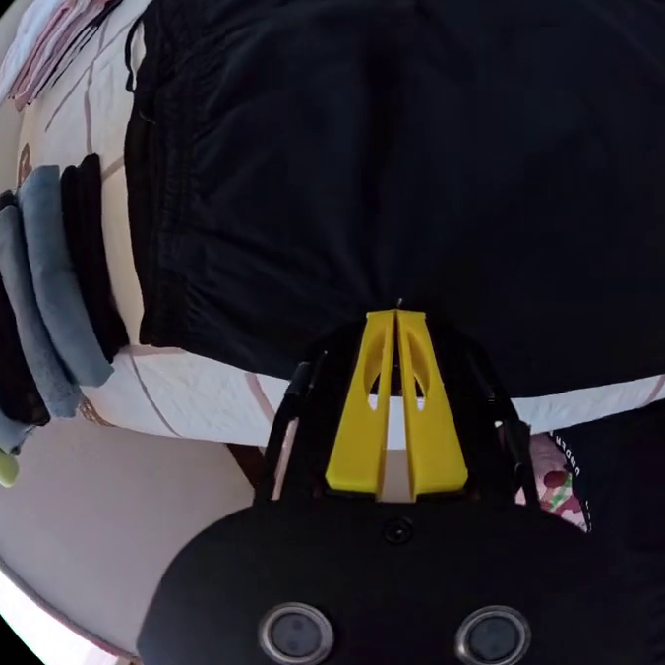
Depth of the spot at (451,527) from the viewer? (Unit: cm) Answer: around 4.5 centimeters
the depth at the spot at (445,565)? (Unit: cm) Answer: around 3.9 centimeters
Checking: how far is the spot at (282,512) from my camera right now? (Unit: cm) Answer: around 5.4 centimeters
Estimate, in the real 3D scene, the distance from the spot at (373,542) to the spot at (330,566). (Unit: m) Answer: around 0.010 meters
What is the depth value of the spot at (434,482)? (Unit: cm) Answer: around 6.0 centimeters
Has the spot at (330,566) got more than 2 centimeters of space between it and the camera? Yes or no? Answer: yes
